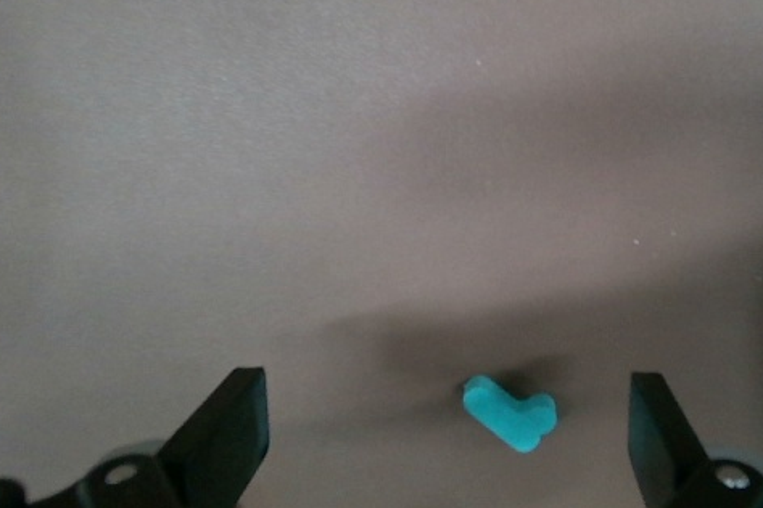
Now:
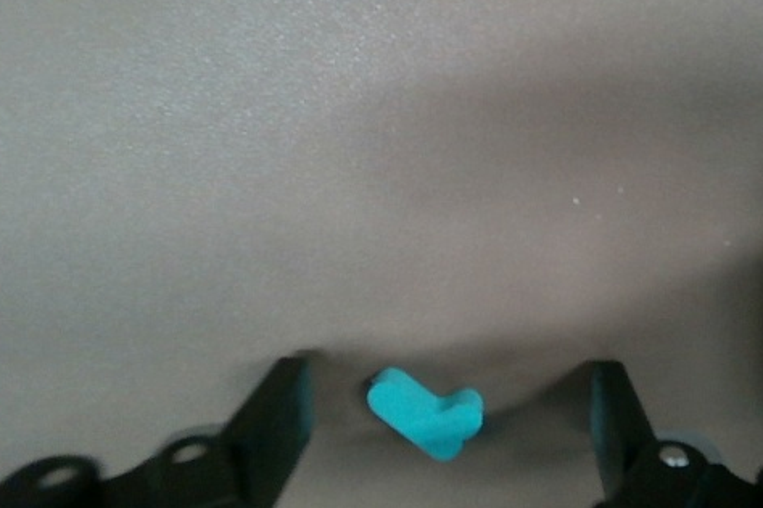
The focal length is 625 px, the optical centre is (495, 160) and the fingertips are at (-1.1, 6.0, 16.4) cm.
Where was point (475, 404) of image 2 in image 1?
[550, 406]
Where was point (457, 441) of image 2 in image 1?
[536, 435]
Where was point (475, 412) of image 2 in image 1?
[551, 412]
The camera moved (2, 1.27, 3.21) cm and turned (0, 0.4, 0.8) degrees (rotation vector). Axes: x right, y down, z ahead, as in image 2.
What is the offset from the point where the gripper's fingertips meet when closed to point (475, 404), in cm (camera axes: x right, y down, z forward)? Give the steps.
Same point in image 1: (550, 406)
Lens distortion: small
Without the rotation = (550, 406) rotated by (0, -0.4, -0.8) degrees = (549, 405)
Parallax in x = 549 - 475 = 74 px
Pixels from centre = 549 - 495 = 54 px
Depth = (focal length * move right - pixels from centre * move ahead) / parallax = (625 * 2 - 54 * 3.21) / 74 = (1250 - 173.34) / 74 = 1076.66 / 74 = 14.5 cm
Right of the camera = (x - centre x) * depth / focal length = (475 - 495) * 14.5 / 625 = -0.5 cm
Down from the camera = (y - centre y) * depth / focal length = (404 - 160) * 14.5 / 625 = 5.7 cm
From the fingertips = (right, down, depth) - fingertips = (-0.5, 5.7, 14.5) - (-1.1, 6.0, 16.4) = (0.6, -0.3, -1.9) cm
Between the fingers? yes
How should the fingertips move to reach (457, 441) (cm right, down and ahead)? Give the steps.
Same point in image 1: (536, 435)
Lens distortion: small
Without the rotation = (536, 435) rotated by (0, -0.4, -0.8) degrees = (535, 434)
Parallax in x = 535 - 457 = 78 px
Pixels from centre = 535 - 495 = 40 px
Depth = (focal length * move right - pixels from centre * move ahead) / parallax = (625 * 2 - 40 * 3.21) / 78 = (1250 - 128.4) / 78 = 1121.6 / 78 = 14.4 cm
Right of the camera = (x - centre x) * depth / focal length = (457 - 495) * 14.4 / 625 = -0.9 cm
Down from the camera = (y - centre y) * depth / focal length = (441 - 160) * 14.4 / 625 = 6.5 cm
From the fingertips = (right, down, depth) - fingertips = (-0.9, 6.5, 14.4) - (-1.1, 6.0, 16.4) = (0.2, 0.5, -2.0) cm
Between the fingers? yes
